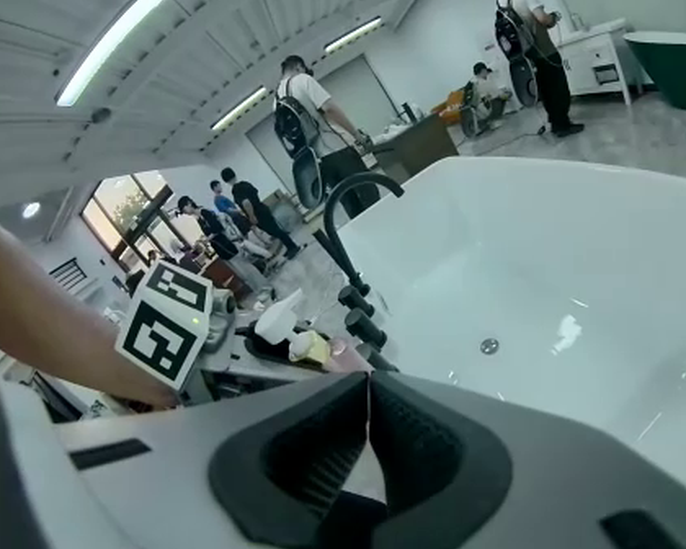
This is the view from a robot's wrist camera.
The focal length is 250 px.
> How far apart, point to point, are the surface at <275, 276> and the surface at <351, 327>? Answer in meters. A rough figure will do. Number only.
3.3
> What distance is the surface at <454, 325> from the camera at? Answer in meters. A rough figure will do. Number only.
0.9
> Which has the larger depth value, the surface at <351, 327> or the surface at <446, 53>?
surface at <446, 53>
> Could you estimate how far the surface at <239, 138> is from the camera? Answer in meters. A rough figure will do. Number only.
4.4
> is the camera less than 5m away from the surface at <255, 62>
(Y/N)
Y
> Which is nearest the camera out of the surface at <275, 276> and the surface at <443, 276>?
surface at <443, 276>
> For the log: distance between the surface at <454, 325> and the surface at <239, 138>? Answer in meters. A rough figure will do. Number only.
5.2
